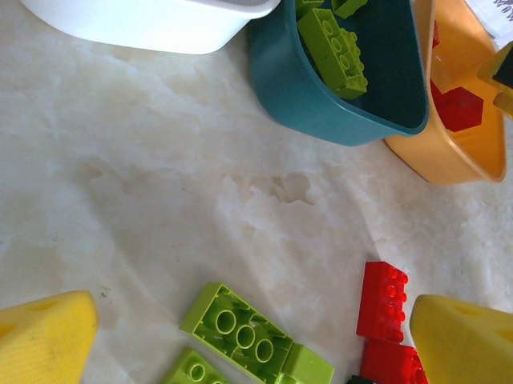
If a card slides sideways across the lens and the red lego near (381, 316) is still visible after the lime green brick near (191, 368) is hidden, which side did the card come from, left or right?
left
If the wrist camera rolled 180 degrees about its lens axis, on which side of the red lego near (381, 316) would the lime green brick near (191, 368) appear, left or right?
right
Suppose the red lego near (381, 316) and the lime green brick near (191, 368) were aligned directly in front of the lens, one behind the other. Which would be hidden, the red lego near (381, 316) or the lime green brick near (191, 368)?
the red lego
